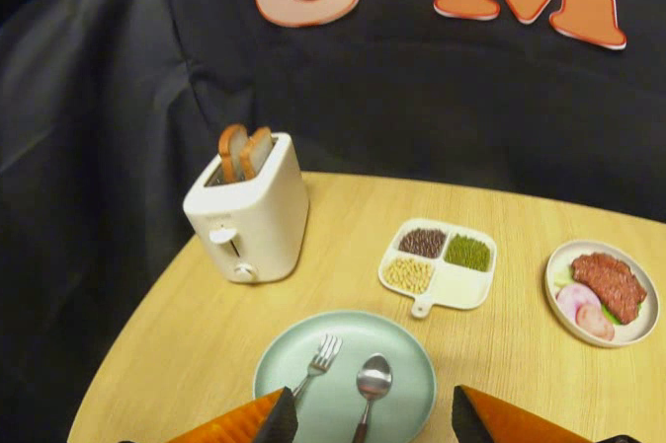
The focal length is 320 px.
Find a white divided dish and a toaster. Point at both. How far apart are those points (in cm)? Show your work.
White divided dish: pixel (457, 284), depth: about 43.5 cm
Toaster: pixel (245, 215), depth: about 35.3 cm
Offset across the image: about 28.1 cm
Depth offset = 43.5 - 35.3 = 8.2 cm
Distance = sqrt(offset across the image^2 + depth offset^2) = sqrt(28.1^2 + 8.2^2) = 29.3 cm
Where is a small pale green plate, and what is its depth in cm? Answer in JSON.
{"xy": [329, 407], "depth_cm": 32.5}
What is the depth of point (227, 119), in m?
0.71
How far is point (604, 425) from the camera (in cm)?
26.6
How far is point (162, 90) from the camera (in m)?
0.56
